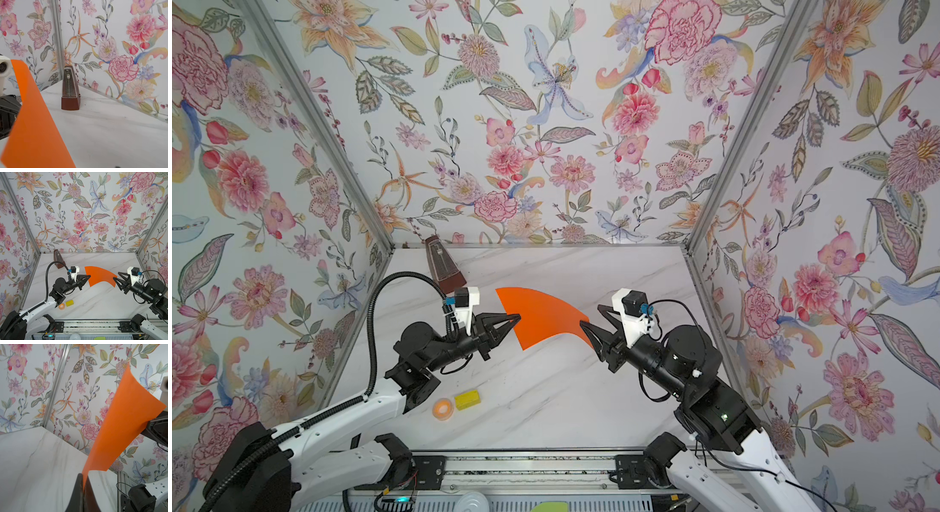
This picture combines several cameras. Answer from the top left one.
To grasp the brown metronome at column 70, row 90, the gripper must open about 7.9 centimetres.
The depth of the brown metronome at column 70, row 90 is 70.4 centimetres.
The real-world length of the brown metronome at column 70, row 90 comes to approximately 20.6 centimetres.
